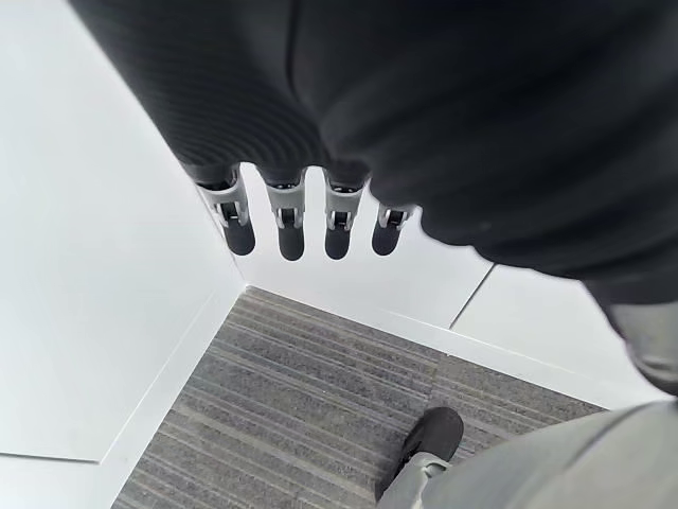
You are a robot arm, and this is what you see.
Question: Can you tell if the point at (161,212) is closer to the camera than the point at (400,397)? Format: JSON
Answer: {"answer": true}

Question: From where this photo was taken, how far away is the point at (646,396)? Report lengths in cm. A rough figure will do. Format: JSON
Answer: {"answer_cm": 47}

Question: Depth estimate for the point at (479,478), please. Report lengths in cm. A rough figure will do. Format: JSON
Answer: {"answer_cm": 19}

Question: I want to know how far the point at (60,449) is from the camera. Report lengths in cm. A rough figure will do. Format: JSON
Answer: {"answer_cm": 36}

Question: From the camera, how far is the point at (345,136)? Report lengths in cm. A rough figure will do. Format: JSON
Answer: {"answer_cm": 7}

